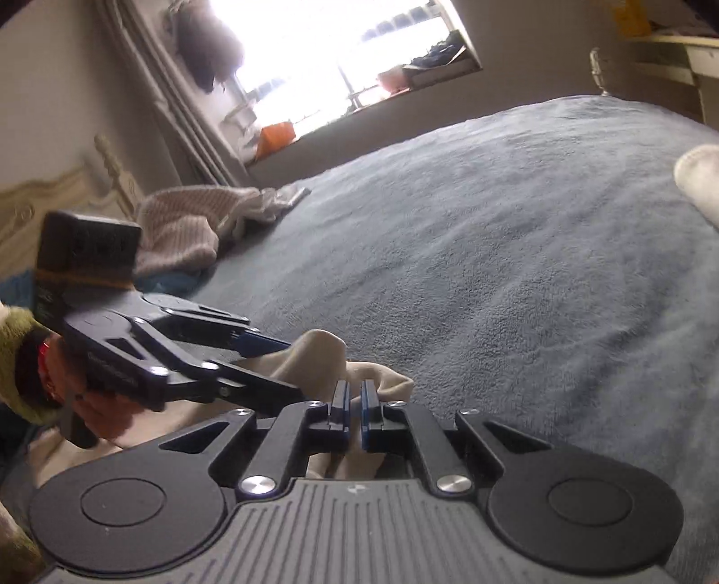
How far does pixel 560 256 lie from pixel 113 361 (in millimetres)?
279

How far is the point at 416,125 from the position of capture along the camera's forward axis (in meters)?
1.405

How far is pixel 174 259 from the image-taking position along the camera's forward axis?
2.024ft

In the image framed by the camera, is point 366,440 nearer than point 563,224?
Yes

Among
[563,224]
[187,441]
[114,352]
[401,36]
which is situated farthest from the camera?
[401,36]

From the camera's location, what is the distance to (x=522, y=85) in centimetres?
108.9

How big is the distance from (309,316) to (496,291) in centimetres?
17.4

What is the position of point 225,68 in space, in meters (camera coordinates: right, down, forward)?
(-0.869, -1.591, 1.670)

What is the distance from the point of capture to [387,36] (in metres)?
1.657

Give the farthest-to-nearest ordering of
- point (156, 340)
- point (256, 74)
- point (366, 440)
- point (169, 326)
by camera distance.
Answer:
point (256, 74) > point (169, 326) > point (156, 340) > point (366, 440)

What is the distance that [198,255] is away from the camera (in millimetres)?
611

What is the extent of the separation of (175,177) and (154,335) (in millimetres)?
1957

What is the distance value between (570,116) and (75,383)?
765mm

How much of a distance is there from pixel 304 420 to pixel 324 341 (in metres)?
0.084

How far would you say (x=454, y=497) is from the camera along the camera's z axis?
0.175 feet

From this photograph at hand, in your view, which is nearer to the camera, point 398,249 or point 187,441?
point 187,441

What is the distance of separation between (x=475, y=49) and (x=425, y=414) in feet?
5.273

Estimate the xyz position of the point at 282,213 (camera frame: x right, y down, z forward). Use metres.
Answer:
(-0.176, -0.225, 0.758)

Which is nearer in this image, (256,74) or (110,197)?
(110,197)

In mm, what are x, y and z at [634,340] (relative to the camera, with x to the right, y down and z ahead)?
(141, 16, 127)

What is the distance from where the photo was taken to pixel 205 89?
1.675 m

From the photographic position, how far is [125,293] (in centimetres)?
20.4

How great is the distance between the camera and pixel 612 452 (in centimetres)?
9.8
